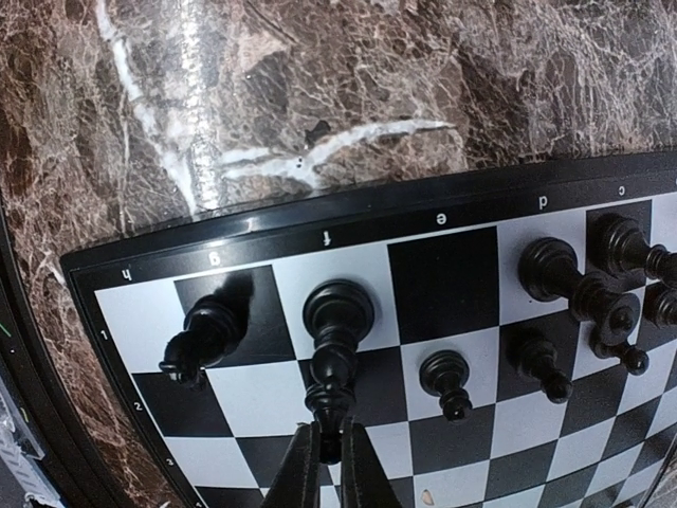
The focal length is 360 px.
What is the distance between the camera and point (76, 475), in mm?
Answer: 163 mm
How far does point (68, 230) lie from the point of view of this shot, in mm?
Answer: 116 mm
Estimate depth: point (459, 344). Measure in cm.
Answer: 10.3 cm
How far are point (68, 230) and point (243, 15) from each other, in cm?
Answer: 10.1 cm
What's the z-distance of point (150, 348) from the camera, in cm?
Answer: 10.9 cm
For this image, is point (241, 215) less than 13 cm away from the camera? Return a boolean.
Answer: true
